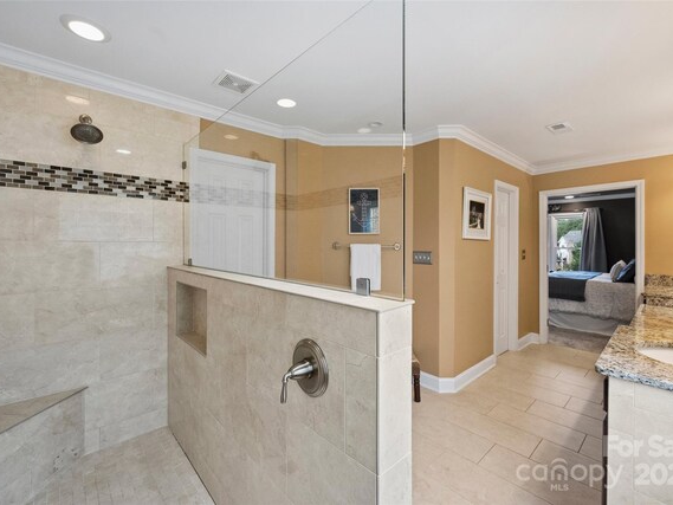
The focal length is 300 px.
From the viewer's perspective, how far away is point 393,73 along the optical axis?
46.8 inches

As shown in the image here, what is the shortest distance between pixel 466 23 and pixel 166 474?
2949mm

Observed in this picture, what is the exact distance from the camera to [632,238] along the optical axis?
6.50 m

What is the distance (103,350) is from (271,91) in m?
1.98

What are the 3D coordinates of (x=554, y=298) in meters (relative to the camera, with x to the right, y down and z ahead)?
(3.84, 0.81, 5.19)

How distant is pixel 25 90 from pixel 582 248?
9350mm

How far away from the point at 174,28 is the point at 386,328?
1816mm

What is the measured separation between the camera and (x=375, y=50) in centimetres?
127

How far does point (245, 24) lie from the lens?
1.52 meters

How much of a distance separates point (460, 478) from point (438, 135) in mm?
2587

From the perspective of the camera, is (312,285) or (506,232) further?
(506,232)

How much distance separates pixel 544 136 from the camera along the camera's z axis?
9.50ft

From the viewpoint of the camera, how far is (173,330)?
220 cm

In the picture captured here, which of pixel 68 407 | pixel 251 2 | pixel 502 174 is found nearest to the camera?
pixel 251 2

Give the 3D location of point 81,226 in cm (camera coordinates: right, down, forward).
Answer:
(-162, -17, 199)

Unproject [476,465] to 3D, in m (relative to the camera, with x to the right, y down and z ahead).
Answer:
(0.85, 1.30, 1.81)

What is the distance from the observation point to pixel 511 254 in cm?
369

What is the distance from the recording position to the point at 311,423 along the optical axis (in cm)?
103

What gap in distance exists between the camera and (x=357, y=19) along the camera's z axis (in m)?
1.25

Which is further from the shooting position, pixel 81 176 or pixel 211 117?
pixel 211 117

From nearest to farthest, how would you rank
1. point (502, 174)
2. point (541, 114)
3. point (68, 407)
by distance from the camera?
1. point (68, 407)
2. point (541, 114)
3. point (502, 174)

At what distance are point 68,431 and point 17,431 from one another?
0.31m

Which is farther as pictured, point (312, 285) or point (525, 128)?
point (525, 128)
